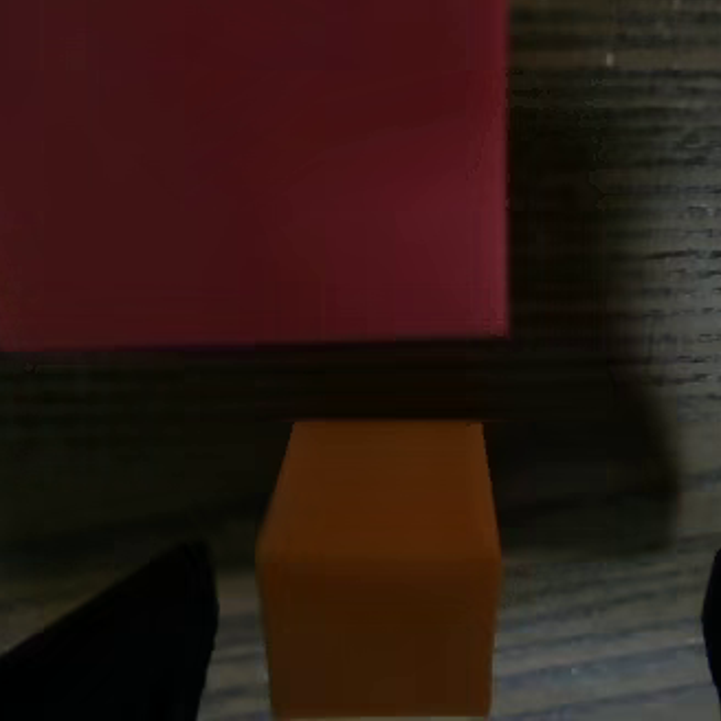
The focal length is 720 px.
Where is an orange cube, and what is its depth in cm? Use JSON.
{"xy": [379, 590], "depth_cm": 7.2}
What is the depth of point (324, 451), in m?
0.088
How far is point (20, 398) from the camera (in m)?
0.093
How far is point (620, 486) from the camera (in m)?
0.102
